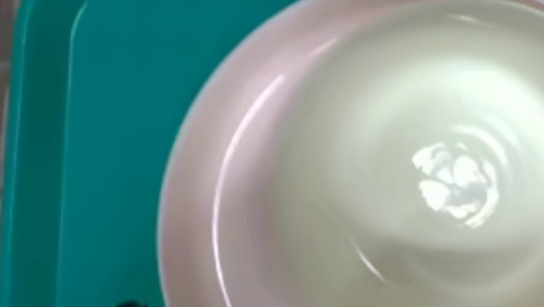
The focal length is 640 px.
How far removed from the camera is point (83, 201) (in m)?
0.263

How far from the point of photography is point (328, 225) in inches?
9.42

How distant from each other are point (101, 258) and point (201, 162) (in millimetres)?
59

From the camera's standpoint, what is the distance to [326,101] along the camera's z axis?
0.779ft

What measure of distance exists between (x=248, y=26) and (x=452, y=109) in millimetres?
85

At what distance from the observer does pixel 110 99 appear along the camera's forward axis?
0.261 metres

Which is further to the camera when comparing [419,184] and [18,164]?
[18,164]

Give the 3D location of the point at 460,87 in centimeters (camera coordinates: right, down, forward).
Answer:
(7.0, -2.4, 22.9)

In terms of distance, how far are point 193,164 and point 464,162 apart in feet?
0.324

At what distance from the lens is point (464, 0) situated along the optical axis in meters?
0.213

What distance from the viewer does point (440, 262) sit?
23.1cm

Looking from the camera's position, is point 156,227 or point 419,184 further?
point 156,227

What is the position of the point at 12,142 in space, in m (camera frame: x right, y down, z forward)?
(-0.095, -0.005, 0.254)

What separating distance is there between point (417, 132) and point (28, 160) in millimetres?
146

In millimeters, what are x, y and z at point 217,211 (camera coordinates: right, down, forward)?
(-19, 21, 242)

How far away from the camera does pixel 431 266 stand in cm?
23.2

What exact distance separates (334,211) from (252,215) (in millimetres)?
31

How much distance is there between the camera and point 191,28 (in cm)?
25.4

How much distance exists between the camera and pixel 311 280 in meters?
0.240

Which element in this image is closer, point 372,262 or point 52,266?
point 372,262

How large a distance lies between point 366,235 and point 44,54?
5.53 inches
